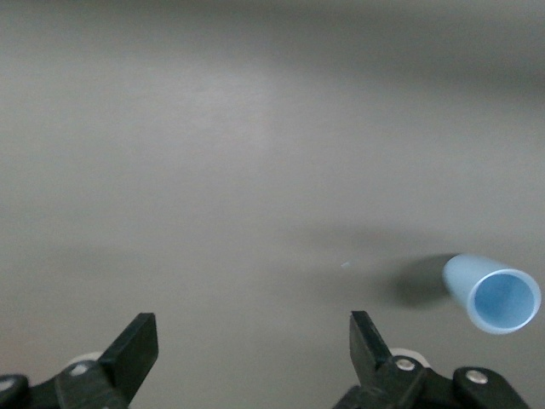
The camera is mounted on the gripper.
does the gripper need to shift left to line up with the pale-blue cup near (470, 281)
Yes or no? No.
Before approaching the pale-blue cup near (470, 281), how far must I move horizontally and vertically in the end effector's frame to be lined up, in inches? The gripper should go 10.2 inches to the right and 2.1 inches down.
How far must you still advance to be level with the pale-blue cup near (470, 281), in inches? I'd say 9.8 inches.
